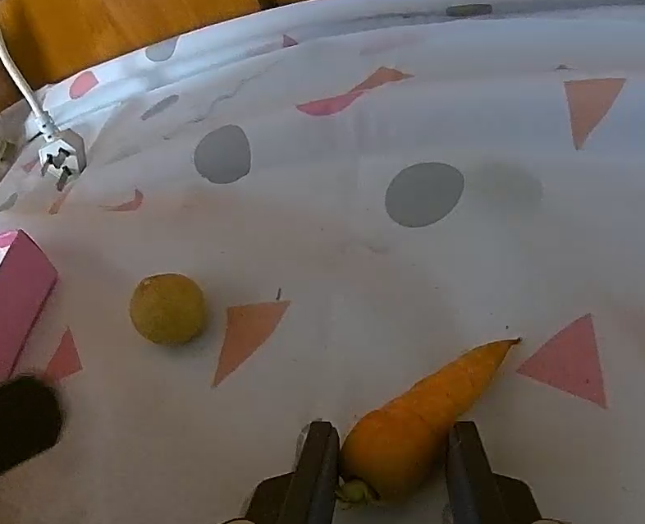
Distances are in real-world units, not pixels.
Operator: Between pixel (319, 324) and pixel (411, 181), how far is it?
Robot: Roughly 2.7 inches
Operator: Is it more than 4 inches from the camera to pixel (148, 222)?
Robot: Yes
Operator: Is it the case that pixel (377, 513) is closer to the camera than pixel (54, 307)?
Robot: Yes
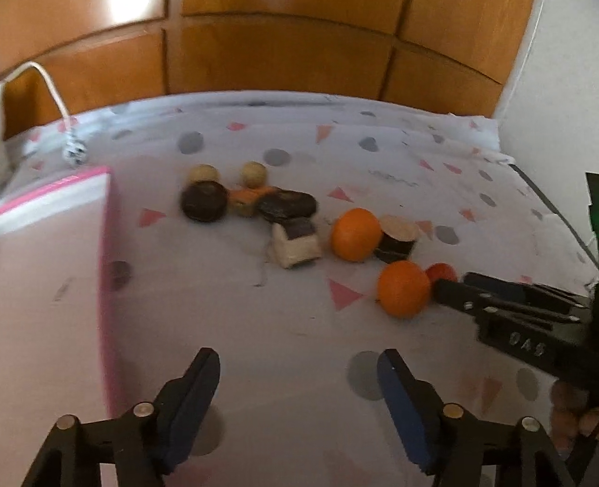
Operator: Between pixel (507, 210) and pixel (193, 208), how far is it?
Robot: Roughly 16.8 inches
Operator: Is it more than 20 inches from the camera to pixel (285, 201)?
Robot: No
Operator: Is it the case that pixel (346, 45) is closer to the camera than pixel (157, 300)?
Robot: No
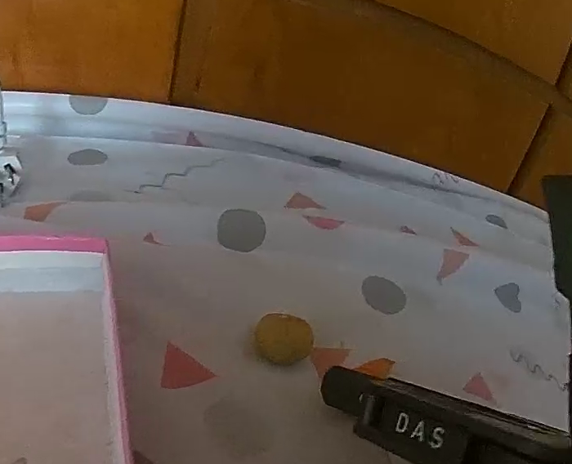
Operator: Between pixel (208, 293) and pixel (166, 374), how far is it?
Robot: Roughly 2.5 inches
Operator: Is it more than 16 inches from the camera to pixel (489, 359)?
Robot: No
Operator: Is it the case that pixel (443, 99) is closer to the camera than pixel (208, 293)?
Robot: No
